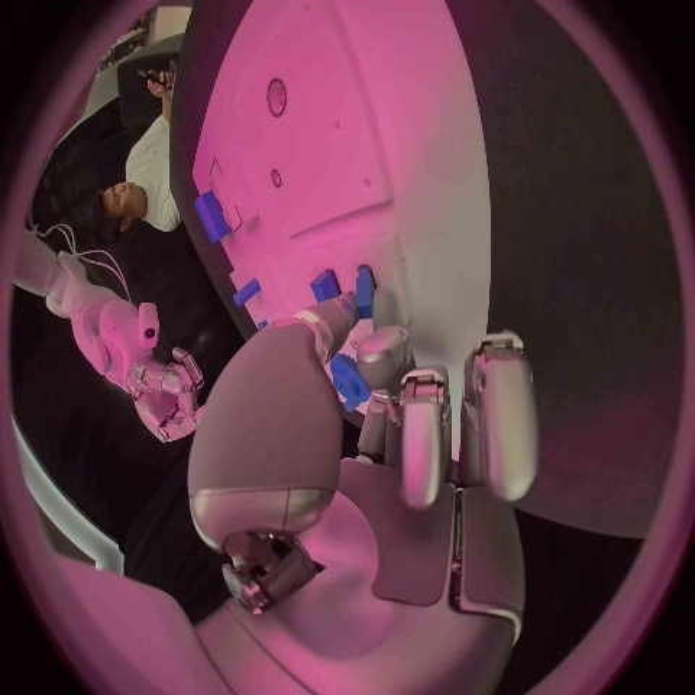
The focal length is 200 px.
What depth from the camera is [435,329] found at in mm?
130

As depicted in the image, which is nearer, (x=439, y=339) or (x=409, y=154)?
(x=409, y=154)

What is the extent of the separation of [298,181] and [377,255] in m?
0.073

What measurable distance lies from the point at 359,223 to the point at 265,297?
0.192m

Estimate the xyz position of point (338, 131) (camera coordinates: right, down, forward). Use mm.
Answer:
(-7, -97, 83)

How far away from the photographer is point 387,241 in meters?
0.110

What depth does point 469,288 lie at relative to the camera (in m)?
0.100

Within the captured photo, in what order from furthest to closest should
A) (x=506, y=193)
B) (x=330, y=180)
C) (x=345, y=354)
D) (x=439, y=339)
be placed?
(x=345, y=354) → (x=439, y=339) → (x=330, y=180) → (x=506, y=193)

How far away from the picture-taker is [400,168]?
3.35 inches

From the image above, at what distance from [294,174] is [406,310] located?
0.114 m

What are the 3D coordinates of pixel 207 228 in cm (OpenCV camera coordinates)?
(-20.4, -13.8, 21.6)

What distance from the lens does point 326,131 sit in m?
0.086

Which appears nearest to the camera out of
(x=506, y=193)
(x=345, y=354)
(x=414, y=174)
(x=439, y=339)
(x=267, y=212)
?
(x=506, y=193)

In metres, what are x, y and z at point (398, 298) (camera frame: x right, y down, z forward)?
(0.033, -0.027, 0.128)

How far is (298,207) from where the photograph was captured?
134 mm

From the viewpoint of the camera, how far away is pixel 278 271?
0.218 metres

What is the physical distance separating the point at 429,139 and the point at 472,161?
0.022 m

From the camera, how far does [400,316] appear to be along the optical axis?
13.5cm

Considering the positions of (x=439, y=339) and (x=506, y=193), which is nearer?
(x=506, y=193)

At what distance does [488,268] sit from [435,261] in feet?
0.103

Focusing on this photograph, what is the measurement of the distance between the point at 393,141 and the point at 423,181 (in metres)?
0.024

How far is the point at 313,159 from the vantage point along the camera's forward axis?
102mm

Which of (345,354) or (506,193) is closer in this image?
(506,193)
